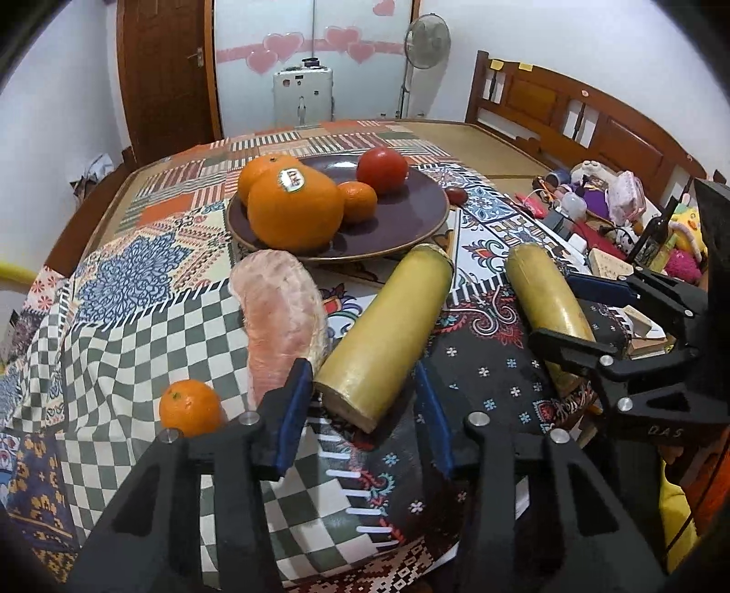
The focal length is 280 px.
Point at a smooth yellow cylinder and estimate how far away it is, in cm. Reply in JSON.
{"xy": [361, 379], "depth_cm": 11.1}
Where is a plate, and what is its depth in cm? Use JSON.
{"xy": [409, 215], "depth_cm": 23.6}
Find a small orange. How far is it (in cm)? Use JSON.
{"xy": [191, 408], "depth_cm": 10.1}
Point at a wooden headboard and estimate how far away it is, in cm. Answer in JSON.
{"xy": [536, 97], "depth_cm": 94.8}
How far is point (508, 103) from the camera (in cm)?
112.3
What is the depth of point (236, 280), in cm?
15.4
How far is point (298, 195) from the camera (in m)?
0.154
